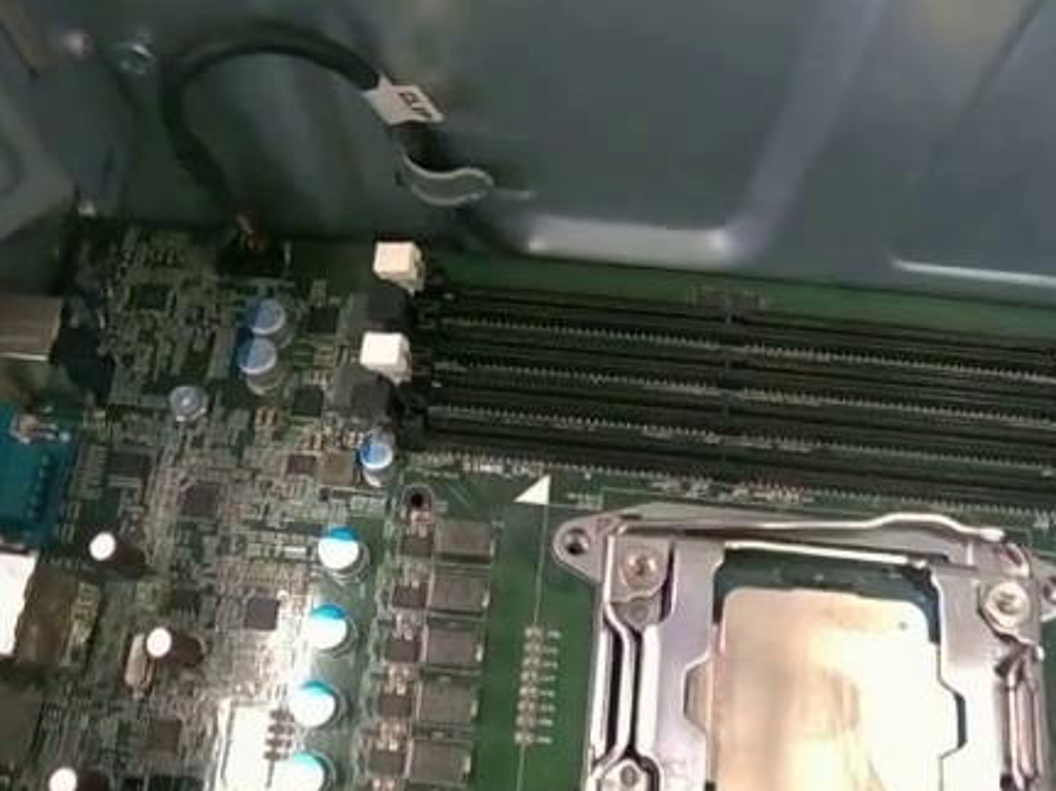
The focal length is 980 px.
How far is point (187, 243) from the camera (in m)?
0.211
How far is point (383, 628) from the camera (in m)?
0.185
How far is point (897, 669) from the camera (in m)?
0.176
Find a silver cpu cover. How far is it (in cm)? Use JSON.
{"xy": [819, 699], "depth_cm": 17.4}
